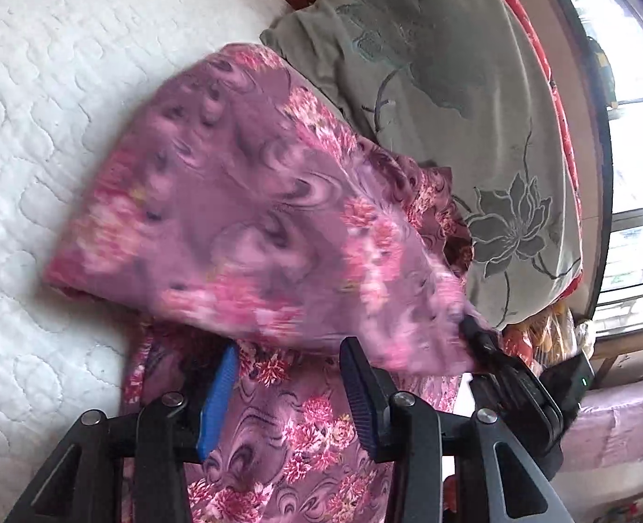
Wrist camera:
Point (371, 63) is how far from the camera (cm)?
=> roughly 22.5 centimeters
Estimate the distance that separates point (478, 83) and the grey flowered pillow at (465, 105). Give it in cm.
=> roughly 3.4 centimeters
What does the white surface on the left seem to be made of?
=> It seems to be made of quilted fabric.
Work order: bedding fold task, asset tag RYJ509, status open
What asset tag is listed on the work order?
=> RYJ509
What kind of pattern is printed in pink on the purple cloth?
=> Floral
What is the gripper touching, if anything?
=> The purple flowered cloth
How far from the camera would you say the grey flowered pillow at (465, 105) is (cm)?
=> roughly 25.6 centimeters
